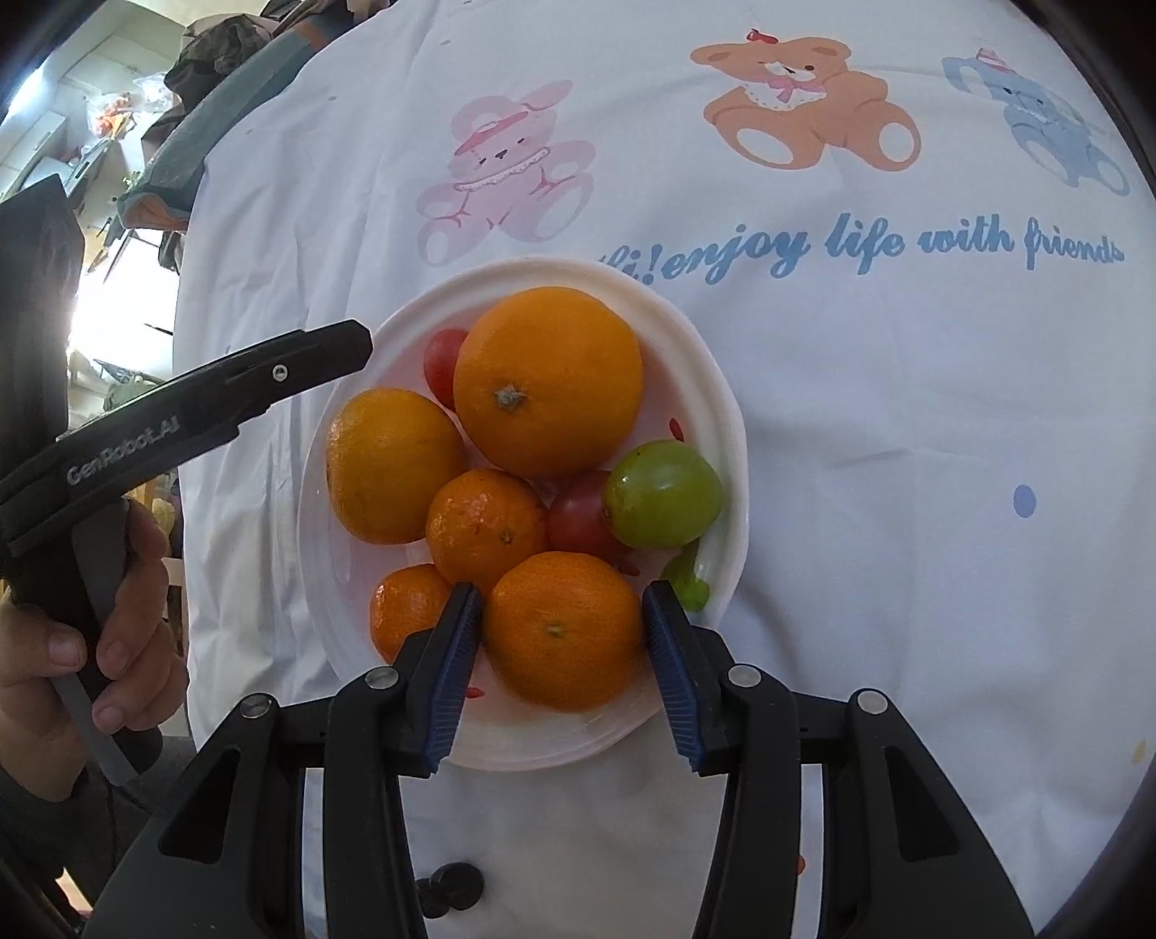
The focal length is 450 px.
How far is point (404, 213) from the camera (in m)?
0.23
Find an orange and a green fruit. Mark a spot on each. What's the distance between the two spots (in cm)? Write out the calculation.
Orange: at (548, 376), depth ≈ 11.9 cm
Green fruit: at (664, 493), depth ≈ 10.9 cm
Gap in the image plane ≈ 4.3 cm
Depth gap = 11.9 - 10.9 = 1.0 cm
Straight-line distance = √(gap in the image plane² + depth gap²) = √(4.3² + 1.0²) = 4.4 cm
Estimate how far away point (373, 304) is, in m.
0.22
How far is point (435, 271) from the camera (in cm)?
20.9
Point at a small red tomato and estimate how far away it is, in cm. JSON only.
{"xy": [443, 347], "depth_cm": 16.7}
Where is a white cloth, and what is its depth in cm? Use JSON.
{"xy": [933, 471], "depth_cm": 9.8}
